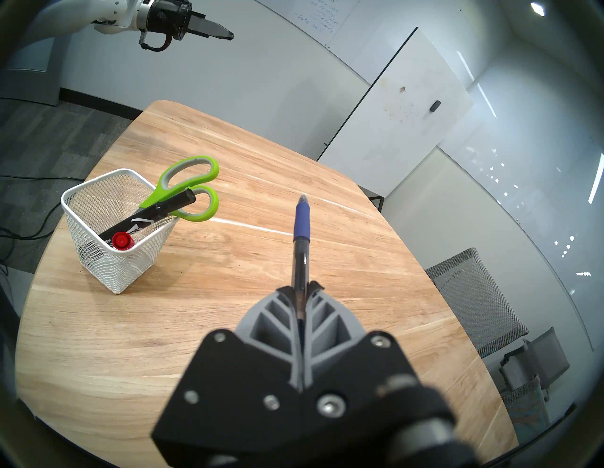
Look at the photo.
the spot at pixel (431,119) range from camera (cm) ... 221.0
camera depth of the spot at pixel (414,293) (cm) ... 70.2
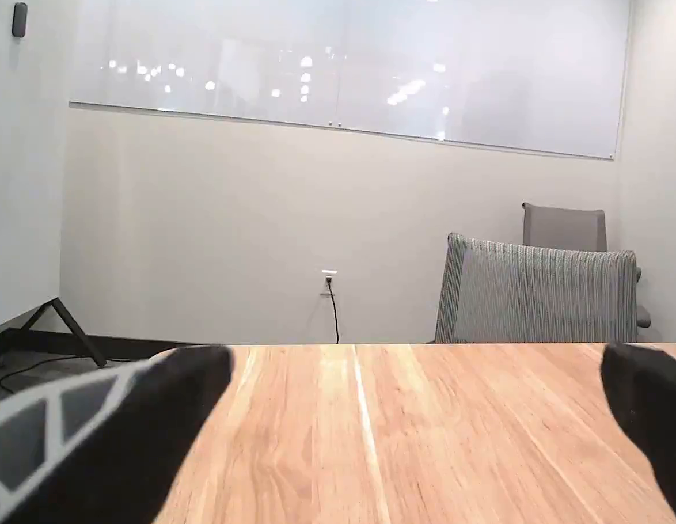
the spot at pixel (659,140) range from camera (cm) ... 240.0
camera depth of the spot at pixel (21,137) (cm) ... 216.2
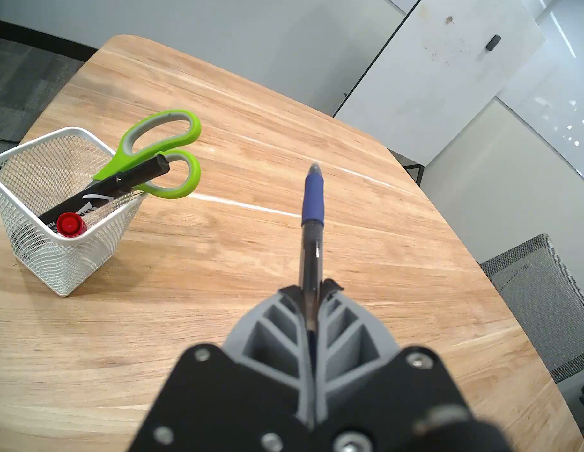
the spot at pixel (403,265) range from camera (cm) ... 62.7
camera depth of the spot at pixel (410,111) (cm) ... 232.4
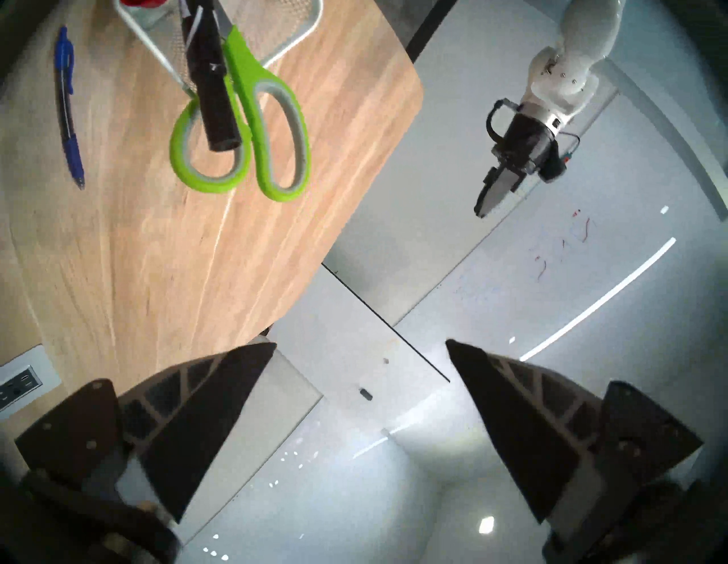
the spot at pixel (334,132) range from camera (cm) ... 45.8
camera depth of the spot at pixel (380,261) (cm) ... 228.1
